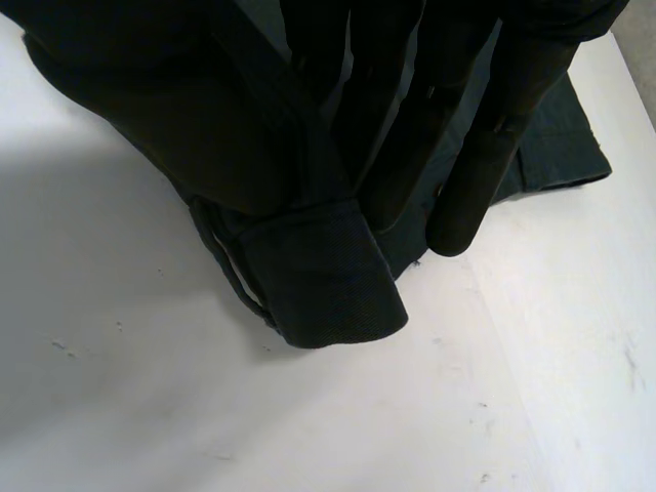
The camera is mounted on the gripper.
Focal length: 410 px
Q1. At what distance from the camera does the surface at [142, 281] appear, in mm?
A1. 138 mm

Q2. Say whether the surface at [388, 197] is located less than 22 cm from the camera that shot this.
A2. yes

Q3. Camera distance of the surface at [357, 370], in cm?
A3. 17.7 cm

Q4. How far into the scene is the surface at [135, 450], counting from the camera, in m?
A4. 0.124 m

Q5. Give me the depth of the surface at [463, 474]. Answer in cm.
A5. 19.5 cm

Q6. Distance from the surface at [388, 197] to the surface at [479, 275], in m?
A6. 0.135 m

